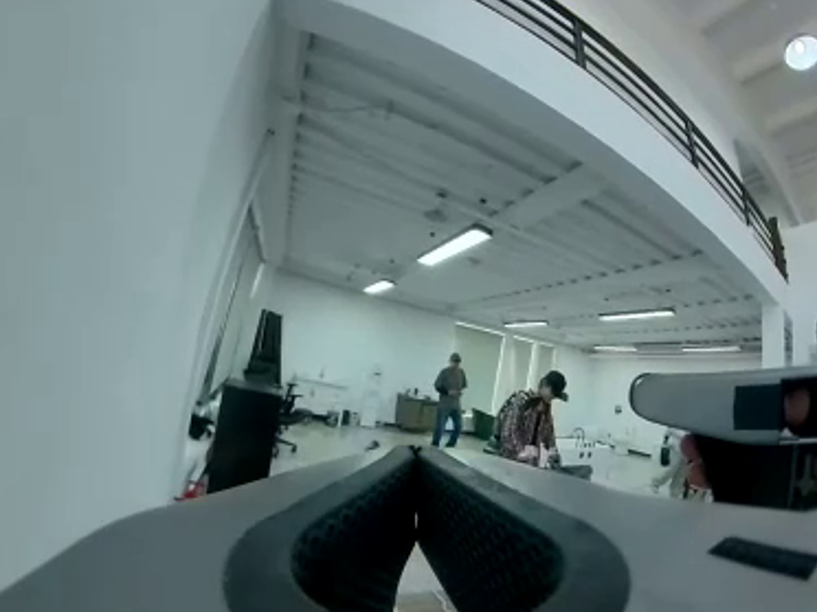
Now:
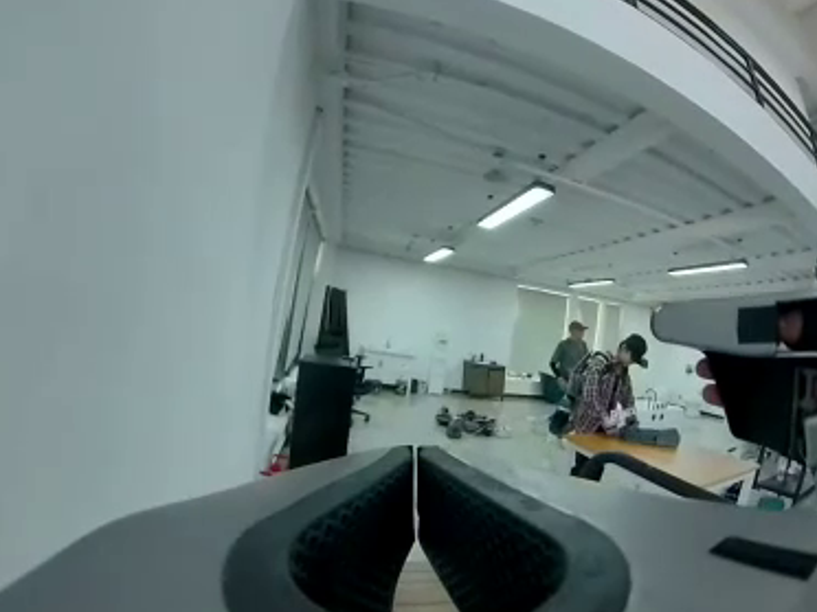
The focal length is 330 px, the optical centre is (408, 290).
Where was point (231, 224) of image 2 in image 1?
[162, 239]
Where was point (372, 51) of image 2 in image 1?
[329, 83]
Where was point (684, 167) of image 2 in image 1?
[616, 221]
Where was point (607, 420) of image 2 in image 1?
[525, 455]
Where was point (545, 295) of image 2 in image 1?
[482, 333]
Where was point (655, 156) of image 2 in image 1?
[590, 208]
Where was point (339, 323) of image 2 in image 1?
[272, 349]
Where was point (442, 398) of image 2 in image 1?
[373, 431]
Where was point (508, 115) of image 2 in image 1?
[454, 158]
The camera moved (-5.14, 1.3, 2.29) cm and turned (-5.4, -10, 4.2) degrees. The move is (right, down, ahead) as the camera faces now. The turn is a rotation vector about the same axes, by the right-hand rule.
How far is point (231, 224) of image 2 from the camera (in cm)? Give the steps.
Match in image 1: (162, 239)
Lens distortion: too large to triangulate
Depth by eye ~ 98.2 cm
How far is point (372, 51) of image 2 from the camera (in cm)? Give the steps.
Match in image 1: (329, 83)
Lens distortion: too large to triangulate
Depth by eye ~ 165.8 cm
